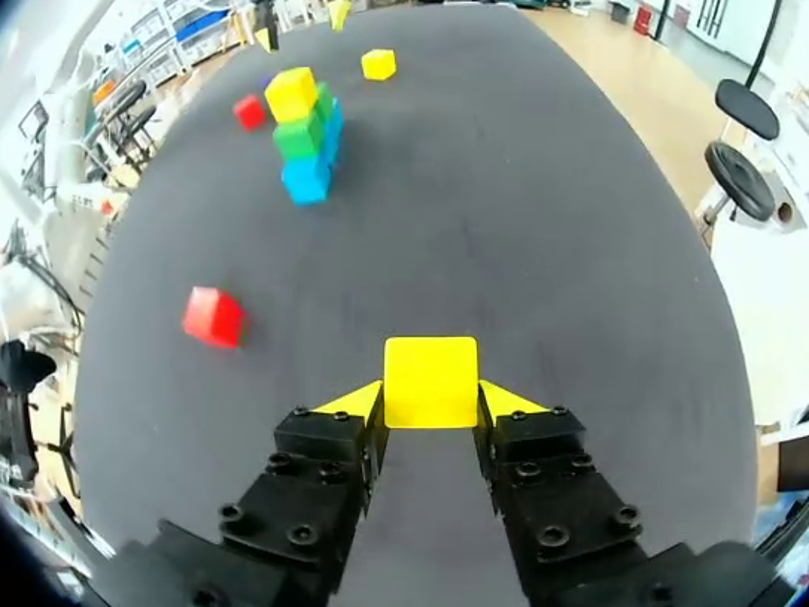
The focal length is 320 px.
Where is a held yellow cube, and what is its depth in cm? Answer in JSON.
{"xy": [431, 373], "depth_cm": 10.4}
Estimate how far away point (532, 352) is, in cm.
18.1
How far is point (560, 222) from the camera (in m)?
0.225
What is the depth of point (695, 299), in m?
0.190
